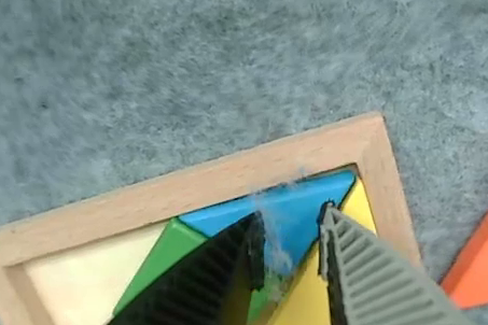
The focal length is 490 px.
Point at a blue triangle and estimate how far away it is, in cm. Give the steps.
Location: (291, 208)
Edge pixels: (265, 192), (289, 274)
Size in pixels = √((289 − 265)² + (274 − 192)²) = 85 px
Actual size ≈ 2.4 cm
Distance from the camera = focal length × actual size / size in pixels = 490 × 2.4 / 85 = 13.8 cm
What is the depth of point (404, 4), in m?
0.124
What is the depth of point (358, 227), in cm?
11.7
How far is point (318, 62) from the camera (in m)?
0.128
